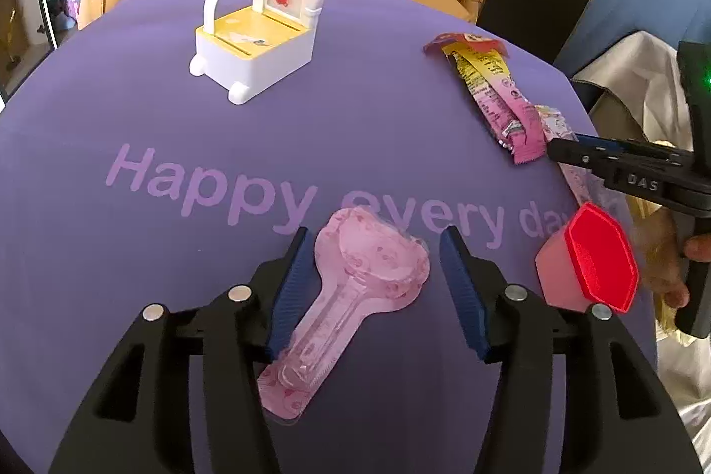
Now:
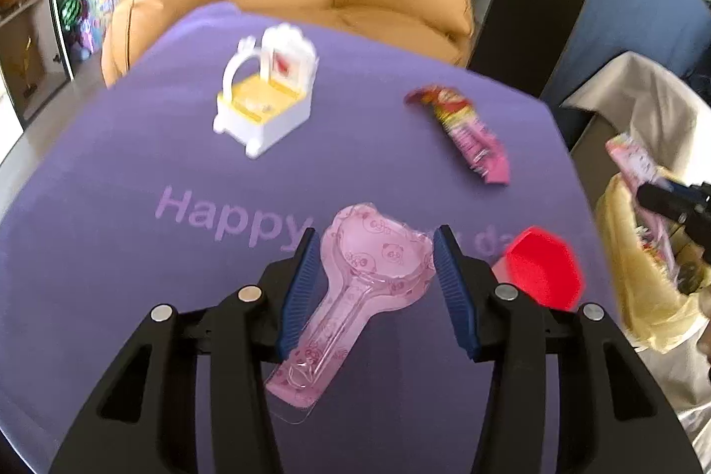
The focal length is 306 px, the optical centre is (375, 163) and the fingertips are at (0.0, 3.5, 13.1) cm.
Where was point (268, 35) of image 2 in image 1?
out of view
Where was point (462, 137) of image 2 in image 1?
[488, 103]
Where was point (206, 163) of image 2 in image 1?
[178, 115]
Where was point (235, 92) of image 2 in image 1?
[219, 25]
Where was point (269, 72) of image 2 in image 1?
[264, 1]
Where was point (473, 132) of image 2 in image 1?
[501, 97]
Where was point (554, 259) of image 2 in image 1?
[608, 244]
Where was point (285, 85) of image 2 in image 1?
[284, 16]
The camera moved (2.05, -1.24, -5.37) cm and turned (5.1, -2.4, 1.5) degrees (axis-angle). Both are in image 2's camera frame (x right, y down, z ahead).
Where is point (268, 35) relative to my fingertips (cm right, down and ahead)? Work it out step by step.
Same point in image 1: out of view, so can't triangulate
Estimated depth ≈ 21.8 cm
Right of the camera ≈ -8.5 cm
Down from the camera ≈ -10.2 cm
From the fingertips = (right, down, depth) − fingertips = (-8.5, -10.2, 21.8) − (0.0, 3.5, 13.1) = (-8.5, -13.7, 8.7) cm
Is that point where the fingertips would close? no
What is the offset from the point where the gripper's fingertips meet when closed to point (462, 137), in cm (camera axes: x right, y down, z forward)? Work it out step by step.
Same point in image 1: (488, 103)
Lens distortion: too large to triangulate
Estimated depth ≈ 26.9 cm
Right of the camera ≈ 7.9 cm
Down from the camera ≈ -2.3 cm
From the fingertips = (right, down, depth) − fingertips = (7.9, -2.3, 26.9) − (0.0, 3.5, 13.1) = (7.9, -5.8, 13.8) cm
Is that point where the fingertips would close? no
